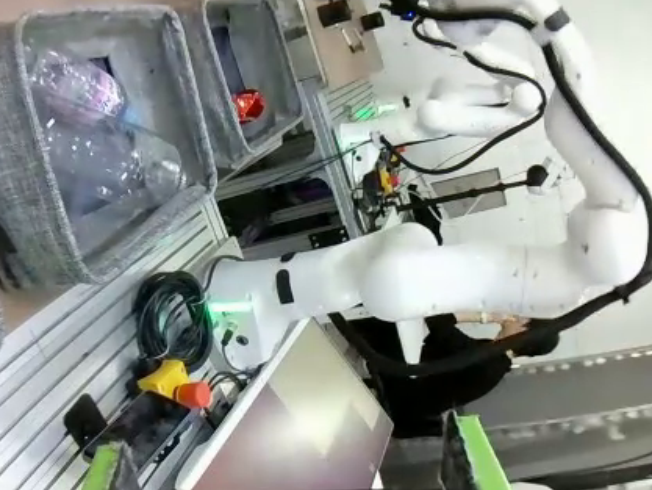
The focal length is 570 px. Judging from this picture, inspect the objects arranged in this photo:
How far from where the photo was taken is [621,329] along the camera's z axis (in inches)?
143.23

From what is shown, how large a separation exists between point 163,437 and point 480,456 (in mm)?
584

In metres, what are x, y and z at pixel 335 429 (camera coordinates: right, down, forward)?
(0.023, 0.375, 1.116)

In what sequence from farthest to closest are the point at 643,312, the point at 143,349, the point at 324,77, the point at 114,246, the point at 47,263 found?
the point at 643,312 → the point at 324,77 → the point at 143,349 → the point at 114,246 → the point at 47,263

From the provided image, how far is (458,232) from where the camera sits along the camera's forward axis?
3.69 m

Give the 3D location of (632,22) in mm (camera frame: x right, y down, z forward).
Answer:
(1854, -1354, 2890)

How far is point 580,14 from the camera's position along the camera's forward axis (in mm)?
2971

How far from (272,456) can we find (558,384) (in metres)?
3.13

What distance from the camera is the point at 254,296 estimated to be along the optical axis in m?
0.93

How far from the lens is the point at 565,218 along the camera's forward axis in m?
3.46

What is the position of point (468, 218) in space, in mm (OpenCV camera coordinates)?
(932, -182, 3636)

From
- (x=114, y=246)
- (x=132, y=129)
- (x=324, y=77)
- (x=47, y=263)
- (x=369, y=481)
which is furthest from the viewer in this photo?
(x=324, y=77)

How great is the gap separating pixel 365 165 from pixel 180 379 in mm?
1395

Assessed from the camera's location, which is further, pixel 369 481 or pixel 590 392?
pixel 590 392

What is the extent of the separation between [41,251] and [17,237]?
2.2 centimetres

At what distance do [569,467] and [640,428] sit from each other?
594 mm

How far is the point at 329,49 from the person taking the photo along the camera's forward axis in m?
1.93

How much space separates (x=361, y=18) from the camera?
247.0cm

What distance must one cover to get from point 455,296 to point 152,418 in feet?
1.47

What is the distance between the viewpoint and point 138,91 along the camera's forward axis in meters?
0.61

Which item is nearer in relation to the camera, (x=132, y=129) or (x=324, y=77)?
(x=132, y=129)

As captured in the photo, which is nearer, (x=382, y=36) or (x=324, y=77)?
(x=324, y=77)

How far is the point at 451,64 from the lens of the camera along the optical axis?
323.4 centimetres
